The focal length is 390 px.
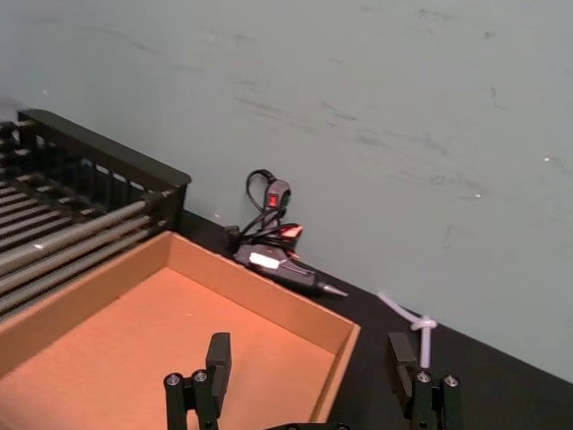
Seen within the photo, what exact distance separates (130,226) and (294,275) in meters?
0.167

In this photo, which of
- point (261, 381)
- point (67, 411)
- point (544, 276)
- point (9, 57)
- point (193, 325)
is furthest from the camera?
point (9, 57)

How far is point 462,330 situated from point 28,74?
0.646 m

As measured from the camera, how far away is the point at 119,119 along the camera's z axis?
50.4 cm

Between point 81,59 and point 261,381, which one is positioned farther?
point 81,59

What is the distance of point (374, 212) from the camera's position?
0.409 meters

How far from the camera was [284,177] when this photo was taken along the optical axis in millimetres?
438

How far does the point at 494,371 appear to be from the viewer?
0.376m

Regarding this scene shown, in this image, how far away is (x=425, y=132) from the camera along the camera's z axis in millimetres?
363

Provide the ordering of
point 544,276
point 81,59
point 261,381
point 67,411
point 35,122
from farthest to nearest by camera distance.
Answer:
point 81,59
point 35,122
point 544,276
point 261,381
point 67,411

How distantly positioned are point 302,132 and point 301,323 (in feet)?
0.646

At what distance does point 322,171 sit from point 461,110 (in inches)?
5.77

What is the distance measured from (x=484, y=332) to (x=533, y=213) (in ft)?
0.466

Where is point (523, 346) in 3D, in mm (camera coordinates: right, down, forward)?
(251, 139, 394)

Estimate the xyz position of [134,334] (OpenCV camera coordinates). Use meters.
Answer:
(-0.121, 0.095, 0.306)

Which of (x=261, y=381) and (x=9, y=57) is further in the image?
(x=9, y=57)

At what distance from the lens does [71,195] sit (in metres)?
0.427

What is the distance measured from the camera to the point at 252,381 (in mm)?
296

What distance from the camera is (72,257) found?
282 millimetres

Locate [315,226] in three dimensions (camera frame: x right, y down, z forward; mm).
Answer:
(33, 13, 443)

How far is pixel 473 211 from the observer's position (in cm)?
36.9

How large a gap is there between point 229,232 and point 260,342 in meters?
0.149

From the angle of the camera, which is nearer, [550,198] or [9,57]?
[550,198]
